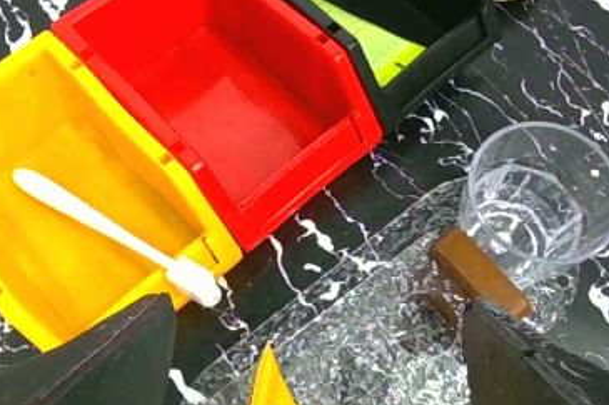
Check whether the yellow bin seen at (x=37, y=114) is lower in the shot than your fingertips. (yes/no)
No.
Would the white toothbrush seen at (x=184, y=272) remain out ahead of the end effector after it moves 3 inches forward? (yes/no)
Yes
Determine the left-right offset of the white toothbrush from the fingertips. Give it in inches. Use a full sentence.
The side-to-side move that centers the gripper on the white toothbrush is 3.0 inches left.
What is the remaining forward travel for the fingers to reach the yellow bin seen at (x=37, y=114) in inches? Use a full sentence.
In the pointing direction, the distance still to close between the jaws and the yellow bin is 10.2 inches.
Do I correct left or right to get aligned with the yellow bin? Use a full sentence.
In this image, the yellow bin sits on the gripper's left.
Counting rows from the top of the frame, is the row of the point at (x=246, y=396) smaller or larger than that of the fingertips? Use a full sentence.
The row number is larger for the point at (x=246, y=396).
